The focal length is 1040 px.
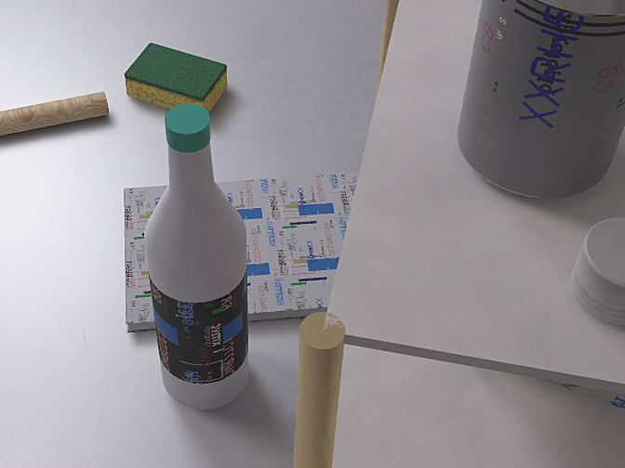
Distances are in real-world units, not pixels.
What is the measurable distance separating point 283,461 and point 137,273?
9.17 inches

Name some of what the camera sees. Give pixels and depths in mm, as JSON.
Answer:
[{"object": "bottle", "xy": [197, 272], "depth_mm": 755}, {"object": "sponge", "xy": [175, 78], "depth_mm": 1131}, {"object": "cylinder", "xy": [623, 271], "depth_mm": 415}]

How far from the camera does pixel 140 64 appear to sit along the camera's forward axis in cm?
114.5

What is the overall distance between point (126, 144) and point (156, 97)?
0.07 metres

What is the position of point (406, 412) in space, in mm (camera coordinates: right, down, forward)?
(51, 97, 563)

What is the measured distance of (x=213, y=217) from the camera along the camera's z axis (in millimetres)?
743

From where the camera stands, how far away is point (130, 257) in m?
0.98

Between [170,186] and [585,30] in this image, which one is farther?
[170,186]

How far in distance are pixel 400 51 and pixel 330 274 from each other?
0.46m

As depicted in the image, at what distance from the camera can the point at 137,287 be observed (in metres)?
0.96

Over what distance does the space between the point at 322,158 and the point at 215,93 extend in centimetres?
14.4

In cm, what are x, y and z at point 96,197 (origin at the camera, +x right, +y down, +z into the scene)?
(-21.8, -3.7, 105.4)

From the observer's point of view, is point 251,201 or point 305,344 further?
point 251,201

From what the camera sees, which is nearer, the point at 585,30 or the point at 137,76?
the point at 585,30

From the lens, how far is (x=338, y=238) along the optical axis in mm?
1011

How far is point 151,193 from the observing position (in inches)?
40.98

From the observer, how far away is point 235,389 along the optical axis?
893 mm

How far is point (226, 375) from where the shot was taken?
2.842ft
